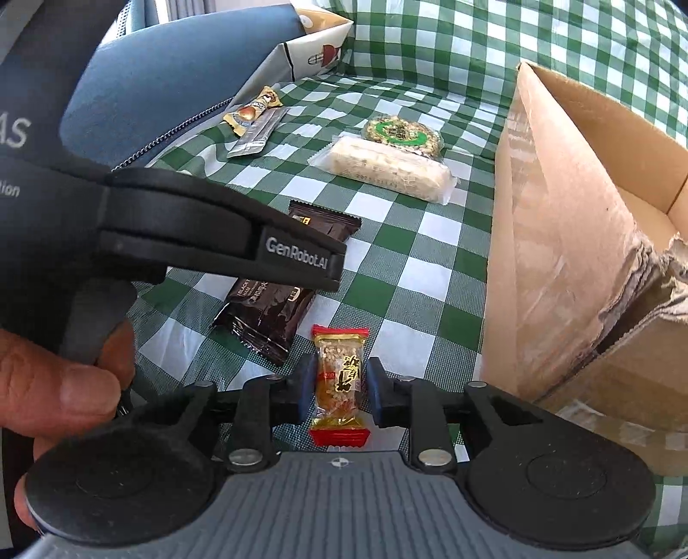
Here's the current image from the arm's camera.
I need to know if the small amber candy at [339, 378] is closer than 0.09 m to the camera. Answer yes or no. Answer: no
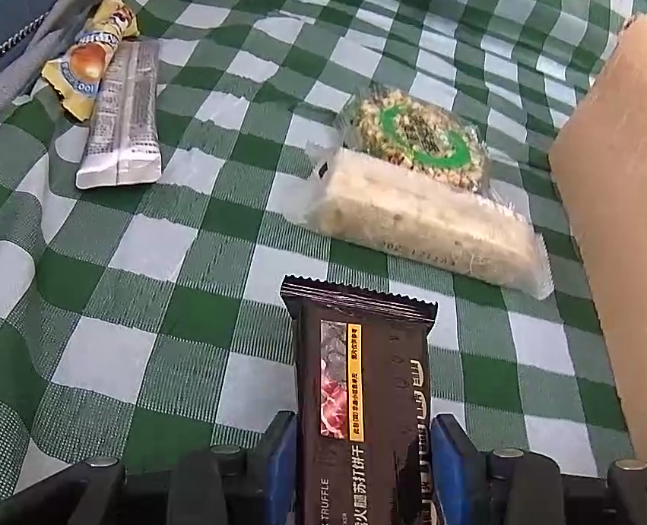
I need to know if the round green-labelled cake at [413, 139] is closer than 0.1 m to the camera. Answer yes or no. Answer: no
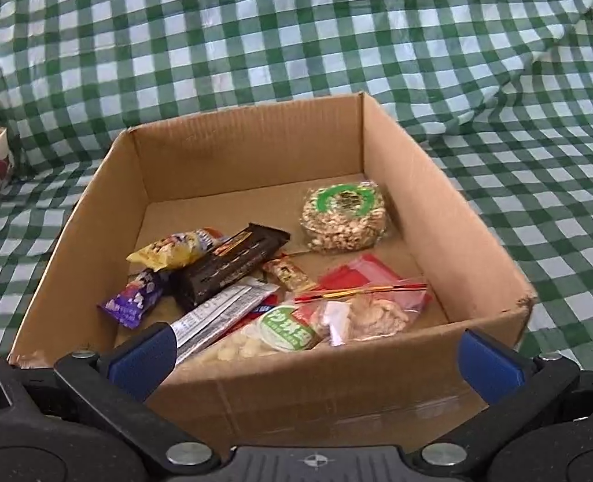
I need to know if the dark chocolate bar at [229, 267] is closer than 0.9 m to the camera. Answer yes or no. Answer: yes
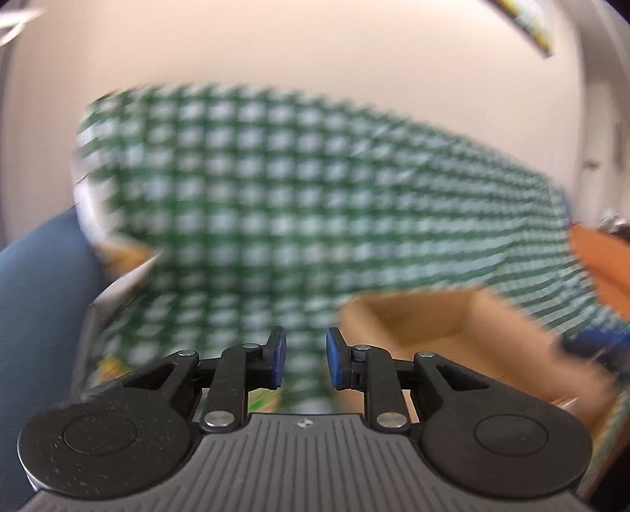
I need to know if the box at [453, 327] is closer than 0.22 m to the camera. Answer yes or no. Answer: no
